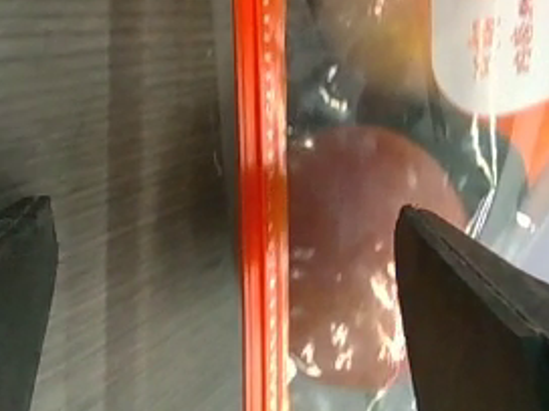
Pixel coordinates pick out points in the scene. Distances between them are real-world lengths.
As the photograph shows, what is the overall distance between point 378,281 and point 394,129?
0.113 ft

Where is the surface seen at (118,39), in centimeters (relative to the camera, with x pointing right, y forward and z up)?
(-3.3, 16.5, 3.5)

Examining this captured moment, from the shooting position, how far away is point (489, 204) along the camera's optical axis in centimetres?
18.1

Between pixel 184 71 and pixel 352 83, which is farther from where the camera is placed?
pixel 184 71

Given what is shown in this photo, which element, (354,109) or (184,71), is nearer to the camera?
(354,109)

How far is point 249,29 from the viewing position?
15.0 cm

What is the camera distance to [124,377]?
0.191m

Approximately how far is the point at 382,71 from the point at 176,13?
0.175 feet

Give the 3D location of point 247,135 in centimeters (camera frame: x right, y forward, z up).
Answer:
(-0.5, 15.5, 1.4)

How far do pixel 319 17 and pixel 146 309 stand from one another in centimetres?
8.3

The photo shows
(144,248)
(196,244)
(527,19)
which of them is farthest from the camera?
(196,244)

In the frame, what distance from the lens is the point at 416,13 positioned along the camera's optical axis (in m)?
0.155

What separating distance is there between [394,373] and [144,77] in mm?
90

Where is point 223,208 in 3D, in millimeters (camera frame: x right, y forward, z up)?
(-15, 224, -1)

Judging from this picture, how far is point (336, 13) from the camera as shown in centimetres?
15.9

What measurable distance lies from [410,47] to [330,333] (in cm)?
6.4

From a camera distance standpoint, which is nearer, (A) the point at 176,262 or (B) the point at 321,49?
(B) the point at 321,49

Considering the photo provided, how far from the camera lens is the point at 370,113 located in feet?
0.548

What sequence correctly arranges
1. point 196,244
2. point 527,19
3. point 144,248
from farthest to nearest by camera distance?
point 196,244
point 144,248
point 527,19

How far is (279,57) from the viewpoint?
0.153 metres

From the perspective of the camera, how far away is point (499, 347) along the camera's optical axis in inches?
3.74

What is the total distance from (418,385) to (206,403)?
11.3cm

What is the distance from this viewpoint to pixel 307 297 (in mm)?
173
